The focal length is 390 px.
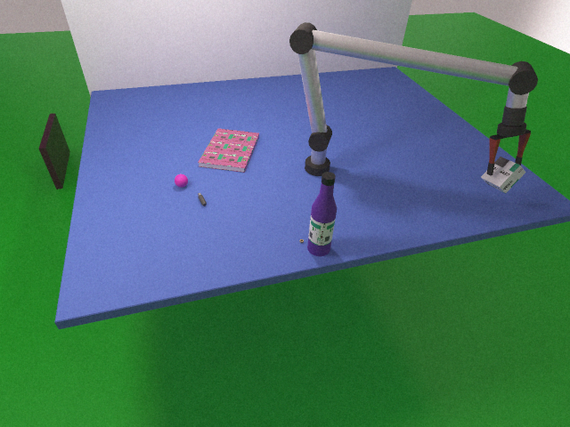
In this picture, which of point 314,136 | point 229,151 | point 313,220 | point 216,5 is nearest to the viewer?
point 313,220

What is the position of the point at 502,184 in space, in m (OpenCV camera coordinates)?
(0.603, -0.080, 1.082)

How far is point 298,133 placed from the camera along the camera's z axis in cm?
145.4

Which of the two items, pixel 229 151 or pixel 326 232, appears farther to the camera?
pixel 229 151

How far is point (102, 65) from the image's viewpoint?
1.605m

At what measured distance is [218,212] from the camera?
1108mm

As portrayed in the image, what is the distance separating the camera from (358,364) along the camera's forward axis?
1.596 metres

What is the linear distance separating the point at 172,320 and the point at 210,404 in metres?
0.416

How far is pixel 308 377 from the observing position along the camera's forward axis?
1.546 meters

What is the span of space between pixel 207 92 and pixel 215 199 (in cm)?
74.2

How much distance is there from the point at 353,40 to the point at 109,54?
3.557 feet

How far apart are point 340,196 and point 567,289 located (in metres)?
1.502

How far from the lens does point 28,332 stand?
1648mm

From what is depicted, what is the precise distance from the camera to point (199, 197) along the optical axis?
113.3 centimetres

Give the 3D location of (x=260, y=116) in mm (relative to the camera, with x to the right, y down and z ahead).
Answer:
(-97, -386, 1547)

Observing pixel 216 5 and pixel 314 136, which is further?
pixel 216 5

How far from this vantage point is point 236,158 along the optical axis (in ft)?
4.210

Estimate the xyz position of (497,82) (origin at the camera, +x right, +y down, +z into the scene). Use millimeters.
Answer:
(536, -332, 987)

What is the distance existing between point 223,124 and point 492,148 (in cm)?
91.9

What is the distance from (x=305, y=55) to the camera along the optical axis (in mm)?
1035

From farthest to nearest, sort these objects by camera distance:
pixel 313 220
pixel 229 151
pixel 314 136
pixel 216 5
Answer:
pixel 216 5, pixel 229 151, pixel 314 136, pixel 313 220

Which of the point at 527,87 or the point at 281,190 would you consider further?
the point at 281,190

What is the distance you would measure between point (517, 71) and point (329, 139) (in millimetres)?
506
